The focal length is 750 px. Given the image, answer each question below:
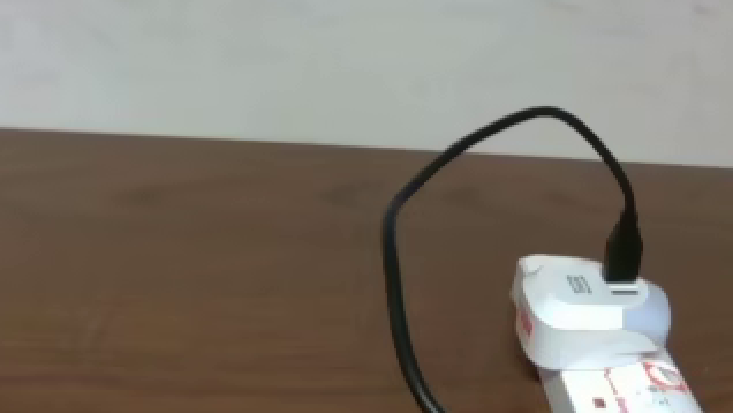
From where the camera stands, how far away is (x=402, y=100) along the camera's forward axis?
0.612 metres

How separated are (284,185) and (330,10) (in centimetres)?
13.8

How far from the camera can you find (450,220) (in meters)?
0.520

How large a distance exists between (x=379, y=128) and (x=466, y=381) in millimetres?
300

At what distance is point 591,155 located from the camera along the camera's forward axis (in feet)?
2.085

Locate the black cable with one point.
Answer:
(406, 361)

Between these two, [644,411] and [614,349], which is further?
[614,349]

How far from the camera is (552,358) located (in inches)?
13.35

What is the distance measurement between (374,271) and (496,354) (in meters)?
0.101

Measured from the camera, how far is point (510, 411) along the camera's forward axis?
1.143 feet

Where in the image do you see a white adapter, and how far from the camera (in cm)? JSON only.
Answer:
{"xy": [575, 303], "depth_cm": 33.6}

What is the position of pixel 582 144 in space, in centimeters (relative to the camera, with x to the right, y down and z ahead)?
(18.4, -5.3, 63.2)

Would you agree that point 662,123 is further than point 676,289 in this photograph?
Yes

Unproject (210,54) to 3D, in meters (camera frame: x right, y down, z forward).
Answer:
(-0.118, -0.115, 0.592)

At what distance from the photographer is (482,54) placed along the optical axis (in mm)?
596

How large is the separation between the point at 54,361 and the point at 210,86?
0.291 m

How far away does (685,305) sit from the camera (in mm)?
438

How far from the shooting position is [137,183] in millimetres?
544
